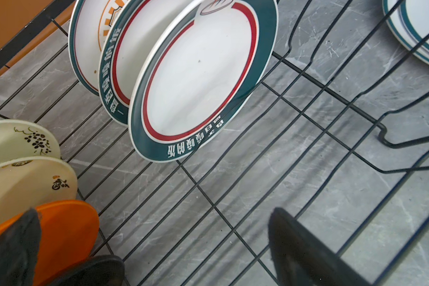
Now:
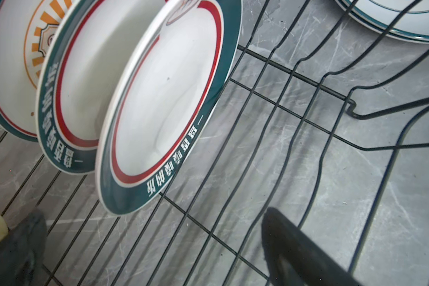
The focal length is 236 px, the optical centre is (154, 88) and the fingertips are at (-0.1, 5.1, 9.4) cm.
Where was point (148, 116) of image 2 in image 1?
[177, 89]
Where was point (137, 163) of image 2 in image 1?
[163, 125]
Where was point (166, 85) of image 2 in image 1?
[197, 67]
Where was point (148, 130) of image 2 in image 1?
[176, 102]
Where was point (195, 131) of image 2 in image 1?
[221, 121]
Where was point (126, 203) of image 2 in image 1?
[149, 151]
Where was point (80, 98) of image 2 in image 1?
[130, 62]
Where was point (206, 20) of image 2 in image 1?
[241, 21]
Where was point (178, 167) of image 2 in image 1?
[198, 146]
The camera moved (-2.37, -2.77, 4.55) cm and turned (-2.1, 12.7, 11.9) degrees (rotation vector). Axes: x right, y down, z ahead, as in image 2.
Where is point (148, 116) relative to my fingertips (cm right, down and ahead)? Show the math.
In image 1: (177, 89)
Lens distortion: small
With the camera's turn undone = (177, 89) rotated by (2.1, -12.7, -11.9) degrees = (124, 81)
Disparity in y = 81 - 116 = -35 px
Pixels from centre = 81 - 88 = -7 px
Depth = (focal length * move down - pixels from centre * move ahead) / disparity = (236 * (-2.77) - (-7) * 4.55) / (-35) = (-653.72 - (-31.85)) / (-35) = -621.87 / (-35) = 17.8 cm
Right of the camera = (x - centre x) * depth / focal length = (148 - 154) * 17.8 / 236 = -0.5 cm
Down from the camera = (y - centre y) * depth / focal length = (116 - 88) * 17.8 / 236 = 2.1 cm
From the fingertips = (right, down, depth) - fingertips = (-0.5, 2.1, 17.8) - (-0.1, 5.1, 9.4) = (-0.4, -3.0, 8.4) cm
Between the fingers? no
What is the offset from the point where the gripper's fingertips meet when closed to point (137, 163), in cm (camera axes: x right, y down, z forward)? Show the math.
In image 1: (163, 125)
Lens distortion: small
With the camera's turn undone = (163, 125) rotated by (2.1, -12.7, -11.9) degrees = (117, 119)
Disparity in y = 119 - 163 = -44 px
Pixels from centre = 119 - 88 = 31 px
Depth = (focal length * move down - pixels from centre * move ahead) / disparity = (236 * (-2.77) - 31 * 4.55) / (-44) = (-653.72 - 141.05) / (-44) = -794.77 / (-44) = 18.1 cm
Right of the camera: about -1.3 cm
Down from the camera: about 5.4 cm
From the fingertips = (right, down, depth) - fingertips = (-1.3, 5.4, 18.1) - (-0.1, 5.1, 9.4) = (-1.2, 0.3, 8.7) cm
Between the fingers? no
